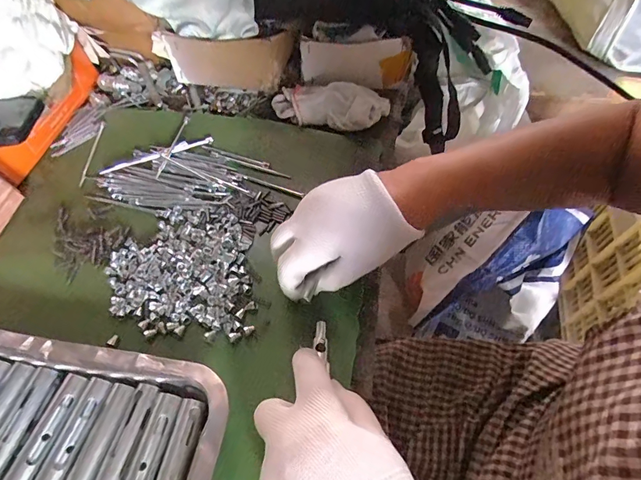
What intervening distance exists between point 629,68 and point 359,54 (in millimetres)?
1076

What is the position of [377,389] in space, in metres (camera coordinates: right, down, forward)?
(0.056, 0.149, 0.385)

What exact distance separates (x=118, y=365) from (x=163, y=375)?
35 millimetres

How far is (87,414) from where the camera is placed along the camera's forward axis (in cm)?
26.8

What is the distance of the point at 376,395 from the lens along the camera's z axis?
38.1 cm

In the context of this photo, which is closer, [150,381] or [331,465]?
[331,465]

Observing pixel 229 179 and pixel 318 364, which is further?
pixel 229 179

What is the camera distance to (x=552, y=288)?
2.021 ft

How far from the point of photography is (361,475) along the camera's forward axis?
192 mm

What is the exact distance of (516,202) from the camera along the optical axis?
1.146 feet

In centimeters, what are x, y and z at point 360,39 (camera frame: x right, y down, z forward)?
(4.3, -21.6, 41.5)

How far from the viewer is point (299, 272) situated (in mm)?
285

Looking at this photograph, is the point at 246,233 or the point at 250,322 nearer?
the point at 250,322

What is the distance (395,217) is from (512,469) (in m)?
0.227

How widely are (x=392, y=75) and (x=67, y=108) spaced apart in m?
0.370

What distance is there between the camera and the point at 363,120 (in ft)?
1.335

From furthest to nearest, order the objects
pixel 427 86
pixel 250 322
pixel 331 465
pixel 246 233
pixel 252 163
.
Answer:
pixel 427 86
pixel 252 163
pixel 246 233
pixel 250 322
pixel 331 465

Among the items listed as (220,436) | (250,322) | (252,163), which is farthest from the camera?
(252,163)

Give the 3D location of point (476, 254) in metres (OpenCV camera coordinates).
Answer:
(0.208, 0.019, 0.517)

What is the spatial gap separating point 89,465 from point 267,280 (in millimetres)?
174

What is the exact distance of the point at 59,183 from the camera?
1.303 feet

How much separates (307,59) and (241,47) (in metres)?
0.074

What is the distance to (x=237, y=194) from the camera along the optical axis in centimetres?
38.3
